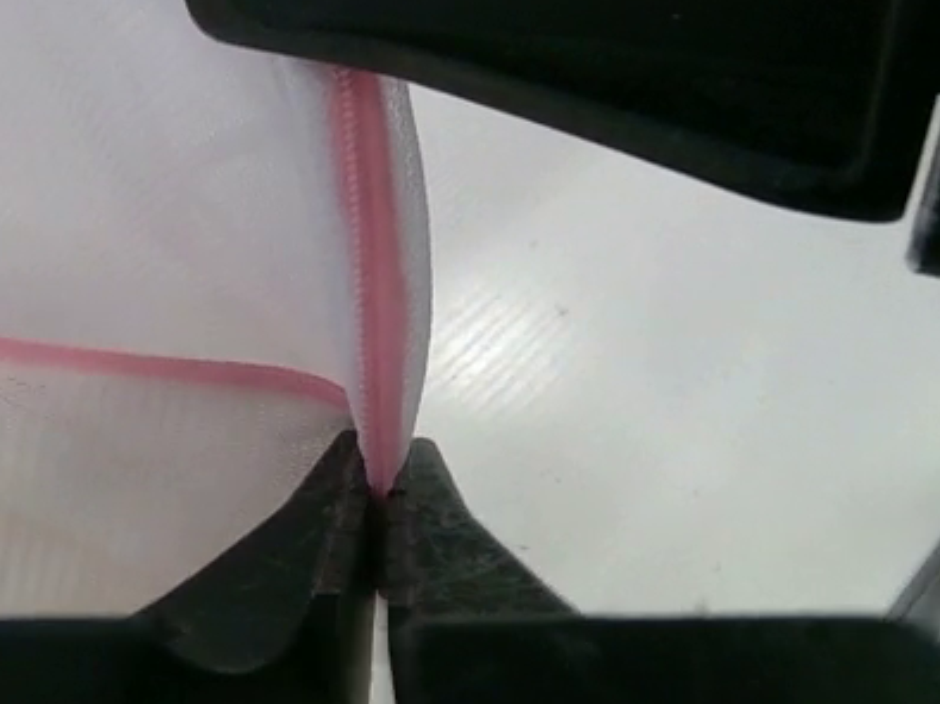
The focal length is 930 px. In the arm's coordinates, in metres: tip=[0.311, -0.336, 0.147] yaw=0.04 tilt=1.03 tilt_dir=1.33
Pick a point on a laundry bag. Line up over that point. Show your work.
Laundry bag: at (60, 267)
Where the gripper would land: (220, 441)
Gap right in the image ≈ -0.044 m
Gap up in the image ≈ 0.048 m
Image right, in the arm's axes = (cos(yaw), sin(yaw)) = (cos(0.04), sin(0.04)) = (0.999, 0.040)
Image up, in the arm's axes = (-sin(yaw), cos(yaw)) = (-0.040, 0.999)
Move = gap right × image right + gap up × image up = -0.044 × (0.999, 0.040) + 0.048 × (-0.040, 0.999) = (-0.046, 0.046) m
New position = tip + move = (0.311, -0.336) + (-0.046, 0.046) = (0.265, -0.290) m
Distance to move = √((-0.046)² + 0.046²) = 0.065 m
Lined up before moving (within 0.02 m)? 0.065 ≥ 0.02, so no
